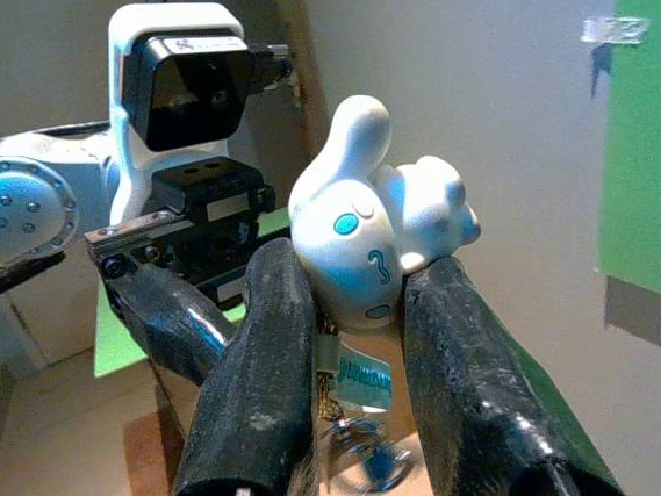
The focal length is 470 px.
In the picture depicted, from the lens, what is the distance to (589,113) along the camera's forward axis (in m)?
0.489

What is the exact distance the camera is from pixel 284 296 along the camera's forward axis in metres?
0.075

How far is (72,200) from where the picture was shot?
9.21 inches

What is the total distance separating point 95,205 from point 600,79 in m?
0.473

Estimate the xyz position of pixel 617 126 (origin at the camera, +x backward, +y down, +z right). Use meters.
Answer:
(-0.458, -0.118, 0.278)

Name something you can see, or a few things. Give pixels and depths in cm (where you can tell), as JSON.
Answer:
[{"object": "charm", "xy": [379, 227], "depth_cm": 8.6}, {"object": "keys", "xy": [359, 440]}]

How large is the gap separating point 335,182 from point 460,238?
28 mm

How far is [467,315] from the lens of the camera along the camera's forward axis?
2.83 inches

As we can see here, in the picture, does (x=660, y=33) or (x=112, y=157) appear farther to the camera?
(x=660, y=33)

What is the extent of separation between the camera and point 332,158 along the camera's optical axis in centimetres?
9.7

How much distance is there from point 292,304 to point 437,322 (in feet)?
0.074

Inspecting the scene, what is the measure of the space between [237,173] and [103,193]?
3.69 inches

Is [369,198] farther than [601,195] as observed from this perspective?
No

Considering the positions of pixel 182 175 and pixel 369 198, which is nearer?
pixel 369 198

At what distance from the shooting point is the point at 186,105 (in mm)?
169

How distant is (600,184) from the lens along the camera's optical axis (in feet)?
1.667

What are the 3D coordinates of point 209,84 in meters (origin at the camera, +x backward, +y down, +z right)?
(-0.168, -0.059, -0.044)

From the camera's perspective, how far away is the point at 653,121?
0.427 metres
